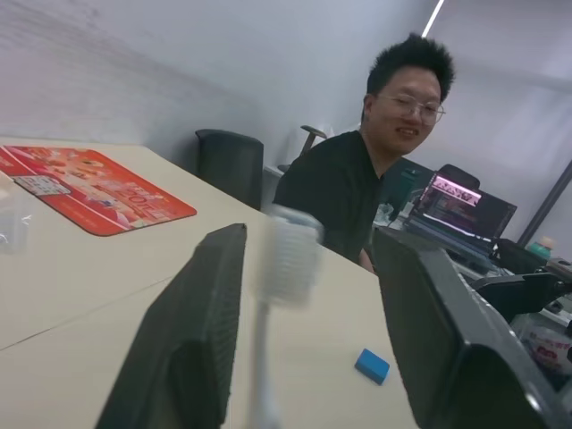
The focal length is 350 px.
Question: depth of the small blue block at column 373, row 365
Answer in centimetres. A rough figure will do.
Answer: About 39 cm

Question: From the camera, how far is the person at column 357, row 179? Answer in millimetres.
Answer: About 897 mm

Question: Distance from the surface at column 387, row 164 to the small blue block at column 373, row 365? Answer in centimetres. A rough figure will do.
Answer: About 64 cm

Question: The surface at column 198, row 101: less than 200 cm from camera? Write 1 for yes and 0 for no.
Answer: 1

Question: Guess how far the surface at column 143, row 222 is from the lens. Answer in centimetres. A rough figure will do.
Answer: About 51 cm

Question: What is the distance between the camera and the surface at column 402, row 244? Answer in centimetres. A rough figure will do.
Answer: About 8 cm

